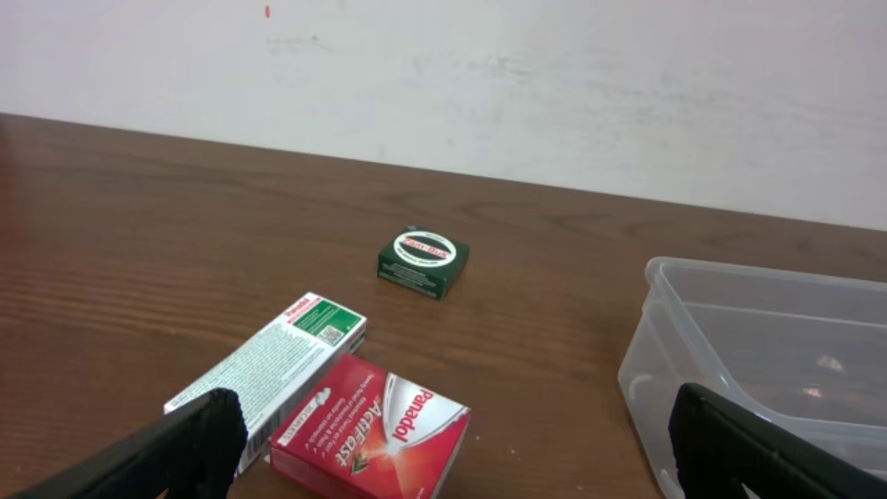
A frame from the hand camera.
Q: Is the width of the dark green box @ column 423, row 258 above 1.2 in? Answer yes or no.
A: yes
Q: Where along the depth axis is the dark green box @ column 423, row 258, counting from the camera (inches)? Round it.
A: 15 in
